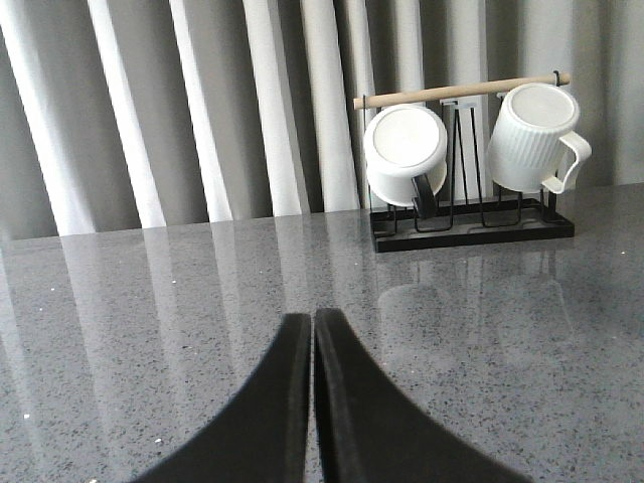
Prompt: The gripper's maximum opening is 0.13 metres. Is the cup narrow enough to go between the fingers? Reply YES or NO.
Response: YES

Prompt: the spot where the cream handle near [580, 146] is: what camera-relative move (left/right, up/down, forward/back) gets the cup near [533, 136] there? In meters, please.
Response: right 0.042 metres; down 0.012 metres; back 0.010 metres

